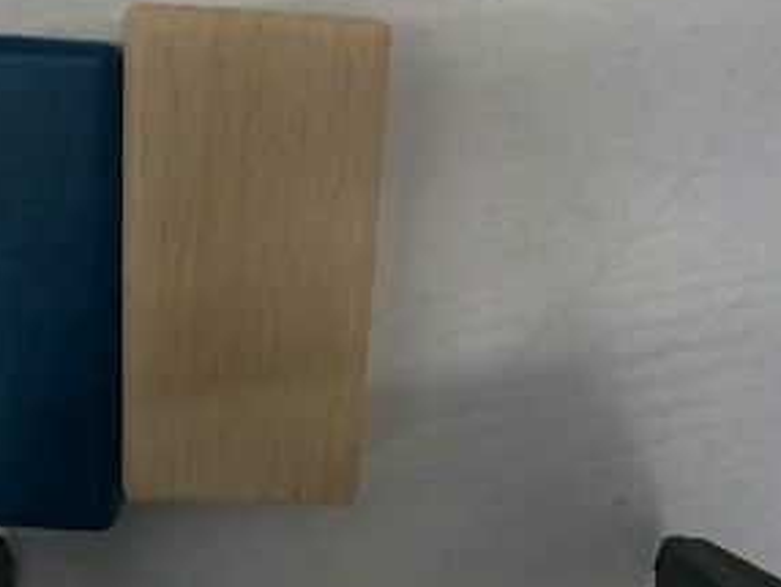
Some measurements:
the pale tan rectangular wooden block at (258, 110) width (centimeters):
2.8
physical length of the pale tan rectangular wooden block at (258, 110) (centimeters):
5.7
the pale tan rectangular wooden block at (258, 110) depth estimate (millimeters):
119
